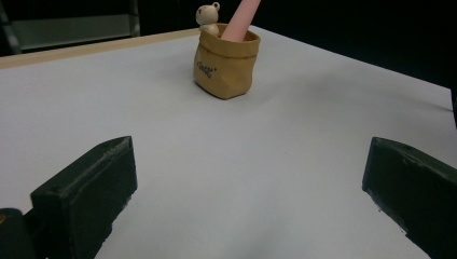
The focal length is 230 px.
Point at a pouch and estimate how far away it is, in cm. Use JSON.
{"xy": [224, 60], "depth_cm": 27.9}
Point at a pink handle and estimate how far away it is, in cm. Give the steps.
Location: (234, 35)
Edge pixels: (234, 15), (249, 24)
Apparent span = √((249 - 234)² + (24 - 15)²) = 17 px
Actual span ≈ 2.1 cm
Depth = focal length · actual span / apparent span = 230 · 2.1 / 17 = 28.4 cm
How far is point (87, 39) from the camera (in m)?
1.585
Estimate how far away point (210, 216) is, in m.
0.175
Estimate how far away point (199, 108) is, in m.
0.287
